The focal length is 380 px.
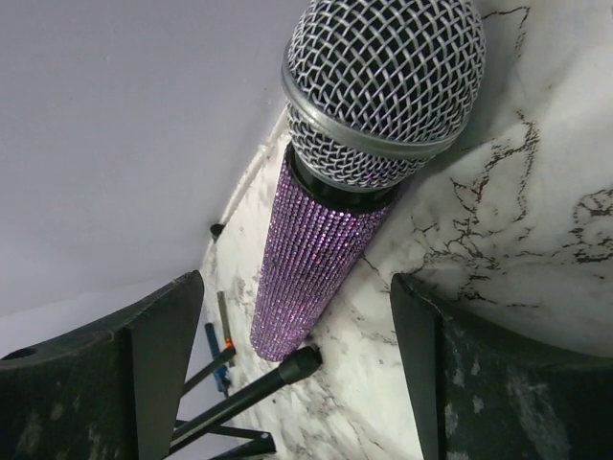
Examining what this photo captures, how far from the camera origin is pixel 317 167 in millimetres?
109

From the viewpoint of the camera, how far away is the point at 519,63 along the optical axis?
0.089 m

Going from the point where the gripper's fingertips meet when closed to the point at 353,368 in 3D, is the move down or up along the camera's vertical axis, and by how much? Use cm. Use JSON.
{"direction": "down", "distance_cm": 5.5}

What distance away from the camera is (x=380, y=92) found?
0.083 meters

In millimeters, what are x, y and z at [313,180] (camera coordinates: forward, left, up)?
(119, -1, 16)

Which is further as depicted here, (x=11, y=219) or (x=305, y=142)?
(x=11, y=219)

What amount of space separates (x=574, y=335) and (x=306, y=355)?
176 mm

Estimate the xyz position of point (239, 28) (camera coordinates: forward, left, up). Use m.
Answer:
(0.168, 0.031, 0.092)

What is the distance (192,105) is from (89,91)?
0.054 metres

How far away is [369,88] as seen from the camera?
0.272 ft

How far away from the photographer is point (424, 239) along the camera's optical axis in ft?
0.434

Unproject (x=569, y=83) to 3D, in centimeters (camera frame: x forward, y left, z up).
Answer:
(8.0, -5.6, 3.2)

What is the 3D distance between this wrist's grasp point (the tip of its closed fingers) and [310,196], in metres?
0.042

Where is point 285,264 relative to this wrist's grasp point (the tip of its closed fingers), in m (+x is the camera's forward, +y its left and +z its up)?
(0.010, 0.004, 0.006)

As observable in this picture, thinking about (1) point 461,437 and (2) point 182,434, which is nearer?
(1) point 461,437

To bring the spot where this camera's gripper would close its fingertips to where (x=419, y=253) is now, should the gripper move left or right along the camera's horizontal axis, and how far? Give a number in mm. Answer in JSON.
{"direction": "right", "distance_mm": 46}

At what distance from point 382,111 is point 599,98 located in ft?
0.143

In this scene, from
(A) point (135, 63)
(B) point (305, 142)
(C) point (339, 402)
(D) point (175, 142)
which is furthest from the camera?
(D) point (175, 142)

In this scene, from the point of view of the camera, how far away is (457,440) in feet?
0.269

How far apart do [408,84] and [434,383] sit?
73mm

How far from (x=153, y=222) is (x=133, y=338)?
384 millimetres

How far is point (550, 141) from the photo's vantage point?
86 millimetres

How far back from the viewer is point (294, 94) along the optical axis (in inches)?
3.72

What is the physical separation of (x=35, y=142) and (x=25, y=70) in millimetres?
73

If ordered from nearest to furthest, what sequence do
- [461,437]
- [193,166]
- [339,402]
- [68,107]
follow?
1. [461,437]
2. [68,107]
3. [339,402]
4. [193,166]

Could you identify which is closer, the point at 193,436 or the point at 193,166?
the point at 193,436

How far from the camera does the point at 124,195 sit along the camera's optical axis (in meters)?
0.342
